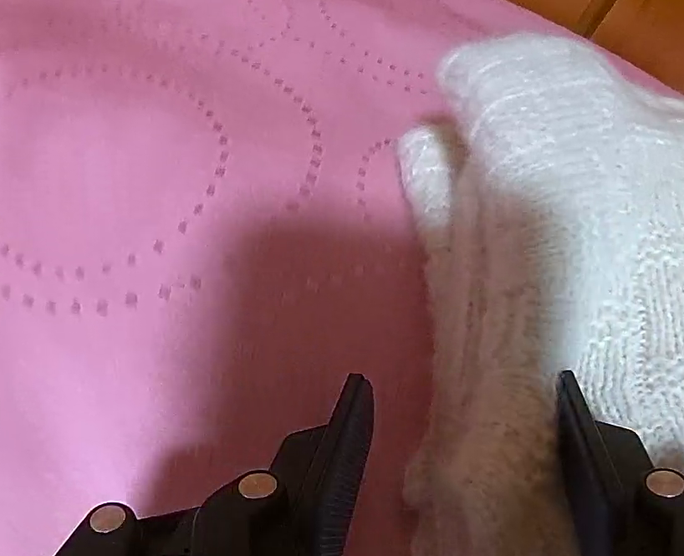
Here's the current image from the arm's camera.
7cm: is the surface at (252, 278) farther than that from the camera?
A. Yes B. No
A

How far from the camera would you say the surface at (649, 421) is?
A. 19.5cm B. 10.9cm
B

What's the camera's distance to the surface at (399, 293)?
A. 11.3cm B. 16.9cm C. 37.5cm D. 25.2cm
B

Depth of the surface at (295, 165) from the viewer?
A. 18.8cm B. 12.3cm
A

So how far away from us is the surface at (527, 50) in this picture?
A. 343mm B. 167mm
B

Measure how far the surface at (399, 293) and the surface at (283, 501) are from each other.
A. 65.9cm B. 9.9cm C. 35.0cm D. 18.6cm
B

